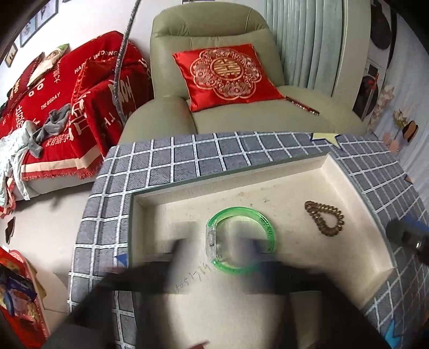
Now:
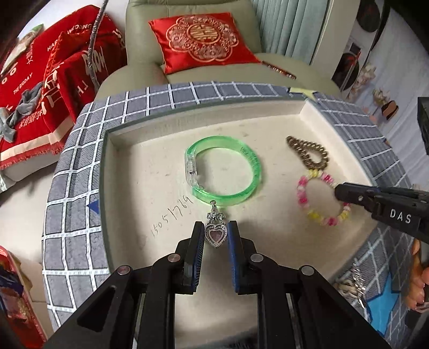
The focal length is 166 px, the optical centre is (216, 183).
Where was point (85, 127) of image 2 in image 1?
[111, 174]
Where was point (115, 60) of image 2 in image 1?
[143, 90]
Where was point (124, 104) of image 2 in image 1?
[149, 154]
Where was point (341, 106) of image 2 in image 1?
[363, 147]
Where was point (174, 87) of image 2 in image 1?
[198, 139]
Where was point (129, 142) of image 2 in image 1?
[155, 203]
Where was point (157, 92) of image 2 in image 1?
[182, 144]
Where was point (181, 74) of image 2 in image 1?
[207, 112]
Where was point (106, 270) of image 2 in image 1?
[131, 313]
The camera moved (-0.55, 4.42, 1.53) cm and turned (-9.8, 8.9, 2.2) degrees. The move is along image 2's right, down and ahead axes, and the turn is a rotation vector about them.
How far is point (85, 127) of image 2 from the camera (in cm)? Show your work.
Same point in image 1: (111, 174)
Lens distortion: too large to triangulate
Estimated depth ≈ 19.7 cm
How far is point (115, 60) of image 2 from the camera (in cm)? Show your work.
Same point in image 1: (143, 90)
Lens distortion: too large to triangulate
Estimated depth ≈ 69.3 cm
